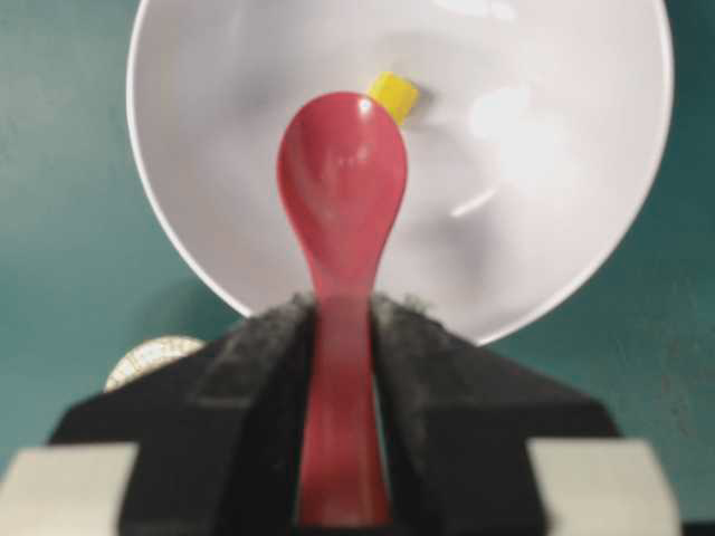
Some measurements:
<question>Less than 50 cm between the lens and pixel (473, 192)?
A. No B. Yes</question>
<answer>B</answer>
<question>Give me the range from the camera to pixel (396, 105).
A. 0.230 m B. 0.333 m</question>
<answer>A</answer>
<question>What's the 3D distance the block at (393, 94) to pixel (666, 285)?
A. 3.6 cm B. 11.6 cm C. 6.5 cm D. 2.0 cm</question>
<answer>B</answer>
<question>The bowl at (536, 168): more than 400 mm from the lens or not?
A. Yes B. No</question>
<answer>B</answer>
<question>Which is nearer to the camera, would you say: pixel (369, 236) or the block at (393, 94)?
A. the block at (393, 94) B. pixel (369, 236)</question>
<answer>B</answer>
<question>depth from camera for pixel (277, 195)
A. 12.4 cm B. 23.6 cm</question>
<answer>B</answer>
